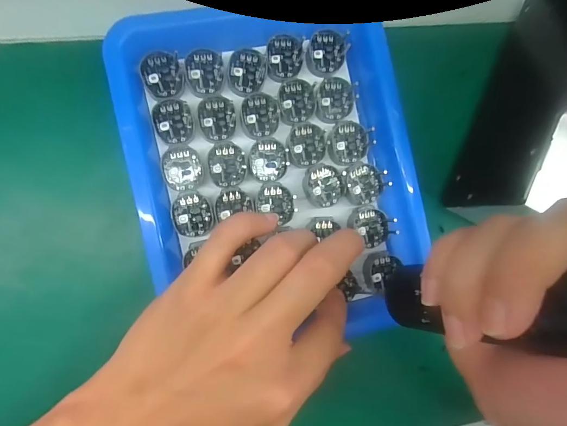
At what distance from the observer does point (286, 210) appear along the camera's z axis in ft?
0.79

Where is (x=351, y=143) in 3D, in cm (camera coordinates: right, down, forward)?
(4.6, -4.7, 25.0)

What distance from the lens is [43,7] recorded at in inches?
10.59

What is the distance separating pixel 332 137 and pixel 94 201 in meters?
0.16

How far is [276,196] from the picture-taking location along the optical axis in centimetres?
24.0

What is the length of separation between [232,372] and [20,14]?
287 millimetres

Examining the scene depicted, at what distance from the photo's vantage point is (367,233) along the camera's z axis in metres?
0.25

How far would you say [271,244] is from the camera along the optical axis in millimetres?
167

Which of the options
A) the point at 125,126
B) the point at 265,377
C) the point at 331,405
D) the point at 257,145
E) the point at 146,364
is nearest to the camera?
the point at 265,377

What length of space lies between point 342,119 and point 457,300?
14.6cm

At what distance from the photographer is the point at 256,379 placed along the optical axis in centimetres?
15.9

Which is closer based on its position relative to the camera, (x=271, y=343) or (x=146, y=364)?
(x=271, y=343)

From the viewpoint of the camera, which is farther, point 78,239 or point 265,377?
point 78,239

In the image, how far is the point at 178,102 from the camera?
233mm

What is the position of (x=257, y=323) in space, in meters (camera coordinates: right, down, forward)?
(-0.011, 0.047, 0.160)

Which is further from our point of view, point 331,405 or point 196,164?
point 331,405

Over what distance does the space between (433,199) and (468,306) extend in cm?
14.3

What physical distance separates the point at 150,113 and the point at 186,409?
0.538 feet

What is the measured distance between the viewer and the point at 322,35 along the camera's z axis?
248mm

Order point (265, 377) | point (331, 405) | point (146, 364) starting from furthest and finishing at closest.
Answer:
1. point (331, 405)
2. point (146, 364)
3. point (265, 377)

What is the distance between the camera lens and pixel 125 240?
0.768 ft

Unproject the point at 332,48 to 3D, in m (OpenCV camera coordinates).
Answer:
(0.033, -0.111, 0.251)

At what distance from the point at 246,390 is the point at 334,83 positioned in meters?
0.19
